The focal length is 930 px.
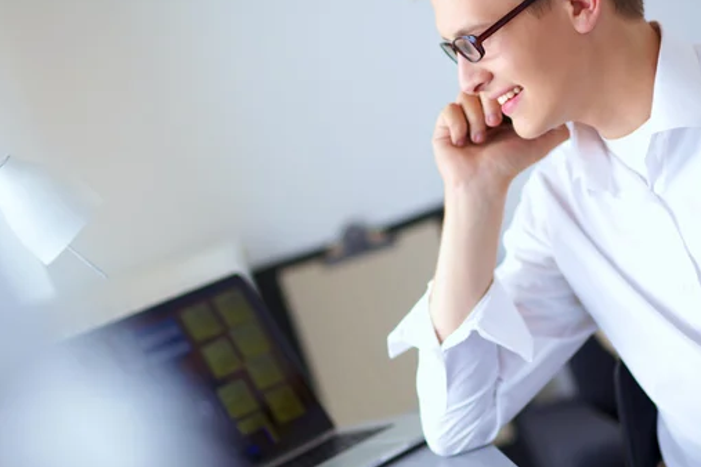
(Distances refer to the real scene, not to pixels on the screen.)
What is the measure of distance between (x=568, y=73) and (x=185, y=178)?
3.23ft

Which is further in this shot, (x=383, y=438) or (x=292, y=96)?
(x=292, y=96)

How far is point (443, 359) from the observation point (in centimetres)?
131

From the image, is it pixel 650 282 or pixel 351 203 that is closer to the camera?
pixel 650 282

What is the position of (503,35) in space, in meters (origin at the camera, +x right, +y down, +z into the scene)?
(0.20, -0.26, 1.23)

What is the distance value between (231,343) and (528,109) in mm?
669

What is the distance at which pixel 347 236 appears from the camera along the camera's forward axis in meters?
2.12

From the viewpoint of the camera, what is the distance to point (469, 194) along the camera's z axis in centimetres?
133

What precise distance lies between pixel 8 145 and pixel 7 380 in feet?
1.89

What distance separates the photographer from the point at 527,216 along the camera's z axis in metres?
1.46

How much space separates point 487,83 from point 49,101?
3.20 feet

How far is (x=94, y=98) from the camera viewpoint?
190cm

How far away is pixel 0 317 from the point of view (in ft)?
5.10

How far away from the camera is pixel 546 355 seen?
1.40 meters

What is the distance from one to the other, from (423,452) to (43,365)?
616 millimetres

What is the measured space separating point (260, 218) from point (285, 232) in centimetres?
7

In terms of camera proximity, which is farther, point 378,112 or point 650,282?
point 378,112

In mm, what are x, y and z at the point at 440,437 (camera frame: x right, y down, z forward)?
(126, 285, 1289)

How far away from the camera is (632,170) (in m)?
1.31

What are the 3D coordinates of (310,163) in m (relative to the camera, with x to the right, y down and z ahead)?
(-0.09, -0.16, 2.07)

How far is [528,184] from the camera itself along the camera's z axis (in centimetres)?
147
